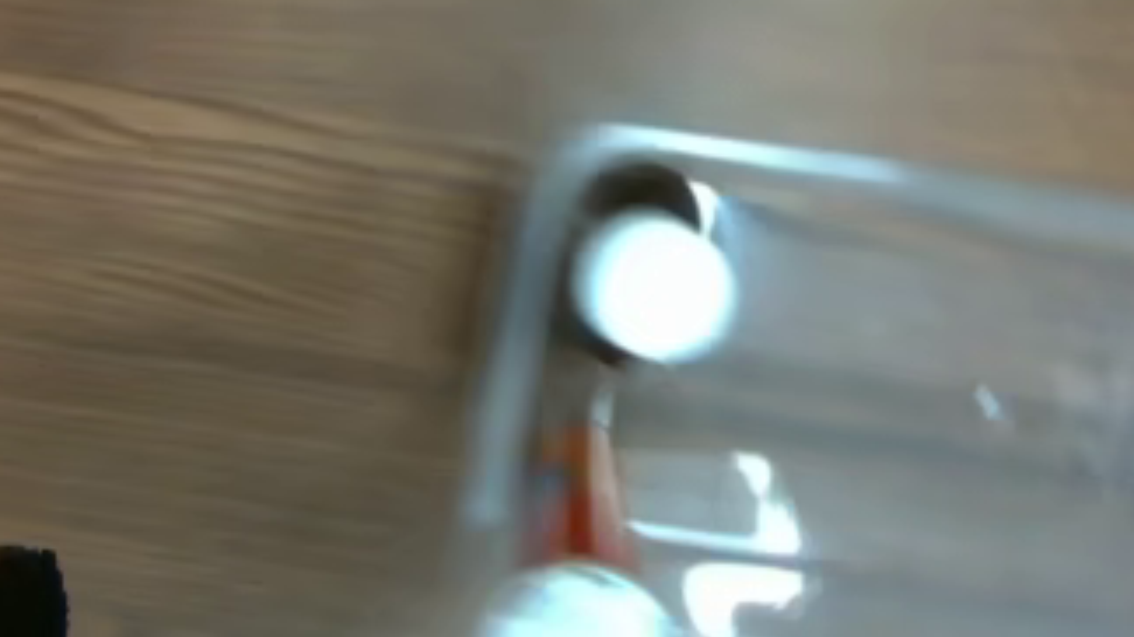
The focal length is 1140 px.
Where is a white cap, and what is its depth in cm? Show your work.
Pixel: (656, 285)
Edge pixels: (623, 351), (685, 225)
Size in pixels = √((685 - 623)² + (351 - 225)²) = 140 px
Real size ≈ 2.9 cm
Distance = focal length × real size / size in pixels = 1140 × 2.9 / 140 = 23.6 cm
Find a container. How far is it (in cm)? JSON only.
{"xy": [1006, 400], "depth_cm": 36.2}
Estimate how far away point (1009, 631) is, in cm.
36.5
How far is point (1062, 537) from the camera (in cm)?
36.5
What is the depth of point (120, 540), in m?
0.345
